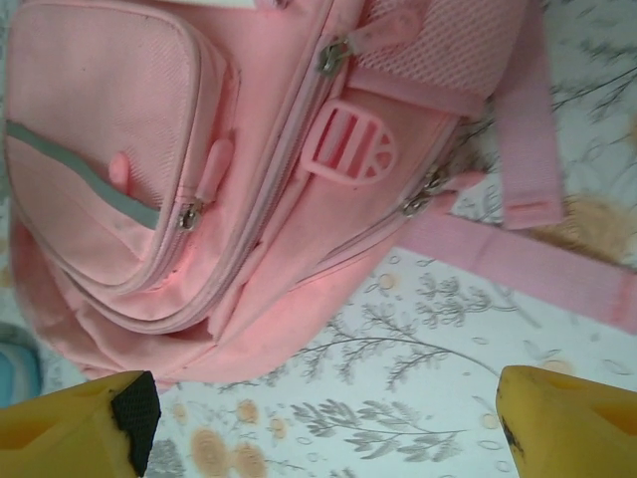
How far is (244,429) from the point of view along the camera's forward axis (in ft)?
0.923

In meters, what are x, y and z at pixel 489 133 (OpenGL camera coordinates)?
(0.086, 0.054, -0.198)

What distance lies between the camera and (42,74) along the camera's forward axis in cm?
25.3

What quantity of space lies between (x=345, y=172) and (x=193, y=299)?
0.316 ft

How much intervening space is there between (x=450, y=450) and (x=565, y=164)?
0.159 m

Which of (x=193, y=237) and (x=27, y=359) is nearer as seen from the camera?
(x=193, y=237)

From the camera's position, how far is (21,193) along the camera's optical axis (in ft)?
0.914

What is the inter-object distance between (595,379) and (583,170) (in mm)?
97

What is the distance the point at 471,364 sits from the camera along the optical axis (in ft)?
0.669

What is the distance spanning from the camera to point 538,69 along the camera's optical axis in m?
0.186

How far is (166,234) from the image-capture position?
0.179m

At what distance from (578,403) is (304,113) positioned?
0.140m

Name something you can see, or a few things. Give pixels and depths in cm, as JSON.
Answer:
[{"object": "backpack", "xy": [199, 180], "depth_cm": 17.7}, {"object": "pink strap", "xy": [518, 259], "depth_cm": 19.2}, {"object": "pink buckle", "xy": [347, 143], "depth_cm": 16.8}]

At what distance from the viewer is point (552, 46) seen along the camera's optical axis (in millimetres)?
183

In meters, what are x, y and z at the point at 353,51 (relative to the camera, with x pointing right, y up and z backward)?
(0.014, 0.078, -0.162)

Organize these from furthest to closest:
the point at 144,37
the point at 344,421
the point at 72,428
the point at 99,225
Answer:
the point at 344,421, the point at 99,225, the point at 144,37, the point at 72,428

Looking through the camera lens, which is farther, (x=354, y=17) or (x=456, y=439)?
(x=456, y=439)

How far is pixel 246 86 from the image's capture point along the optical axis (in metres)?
0.178
